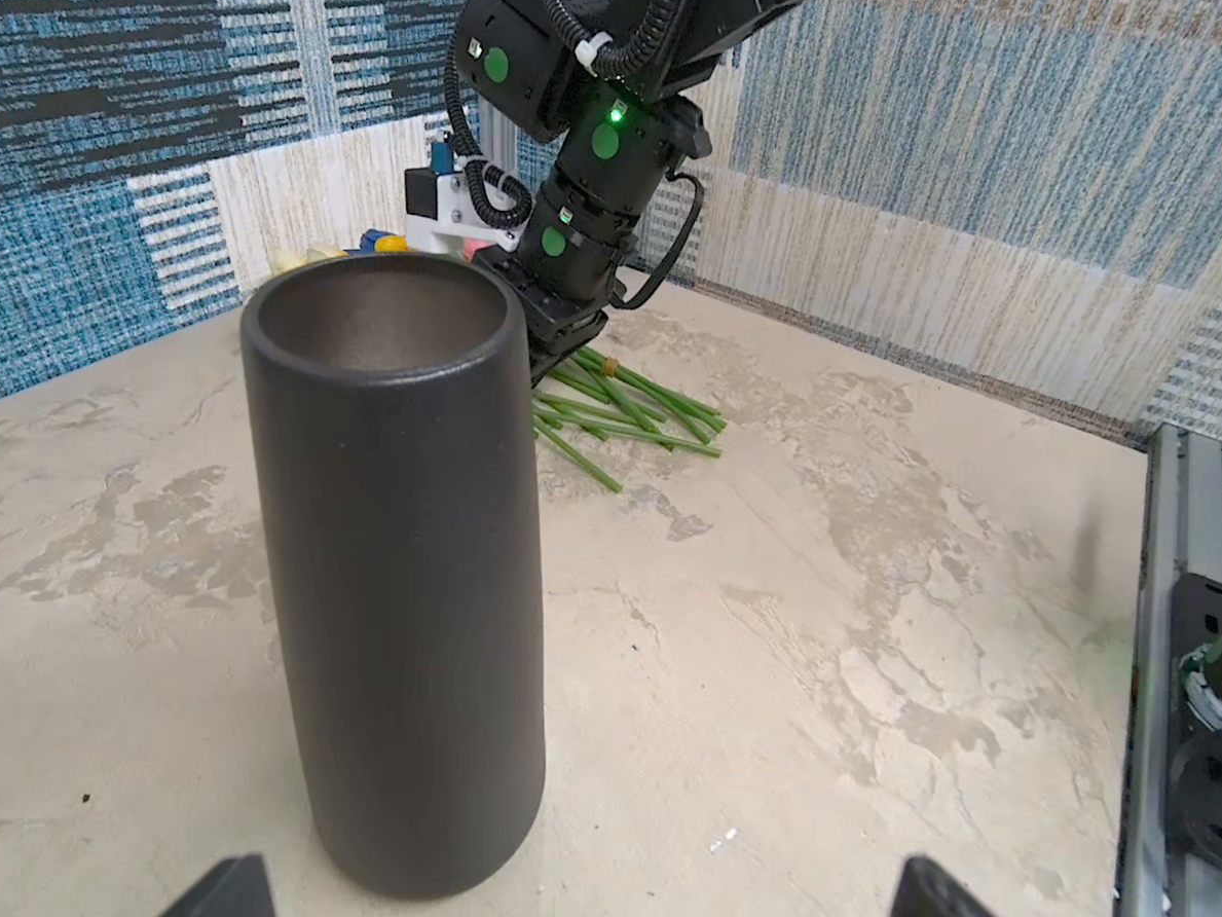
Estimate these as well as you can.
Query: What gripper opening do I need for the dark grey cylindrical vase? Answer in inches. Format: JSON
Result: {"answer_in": 2.9}
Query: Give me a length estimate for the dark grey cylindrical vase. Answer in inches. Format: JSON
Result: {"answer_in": 8.4}
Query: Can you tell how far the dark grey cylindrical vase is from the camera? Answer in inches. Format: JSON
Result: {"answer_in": 7.9}
